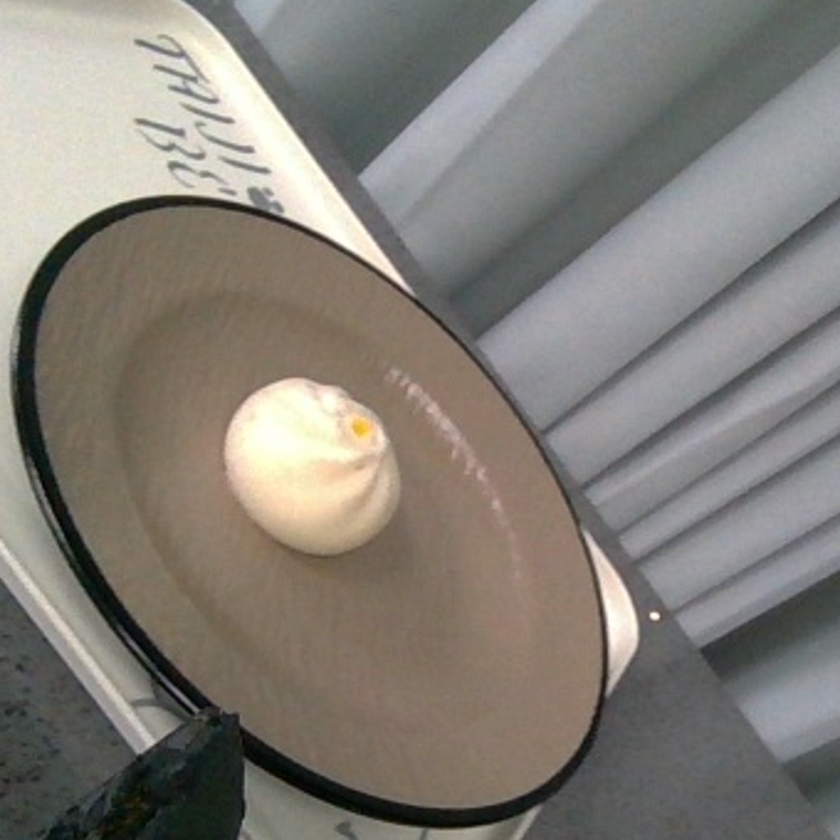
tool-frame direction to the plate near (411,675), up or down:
down
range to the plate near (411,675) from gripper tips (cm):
21.8
